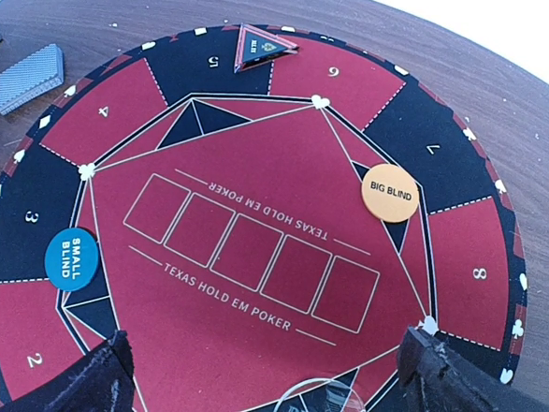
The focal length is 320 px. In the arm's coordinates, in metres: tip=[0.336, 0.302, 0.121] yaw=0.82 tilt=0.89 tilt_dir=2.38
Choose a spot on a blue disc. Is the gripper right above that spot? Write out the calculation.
Blue disc: at (73, 252)
Where the gripper would land: (266, 345)
Offset right in the picture ≈ -0.143 m
Offset up in the picture ≈ 0.057 m
Picture right, in the arm's axes = (cos(yaw), sin(yaw)) = (cos(0.82), sin(0.82)) = (0.682, 0.731)
Picture up, in the arm's axes = (-sin(yaw), cos(yaw)) = (-0.731, 0.682)
Move = offset right * picture right + offset up * picture up = -0.143 * (0.682, 0.731) + 0.057 * (-0.731, 0.682) = (-0.139, -0.066) m
Target = tip + move = (0.336, 0.302) + (-0.139, -0.066) = (0.197, 0.236) m
Length of the move = sqrt((-0.139)^2 + (-0.066)^2) = 0.154 m
Lined up (within 0.02 m)? 0.154 >= 0.02, so no
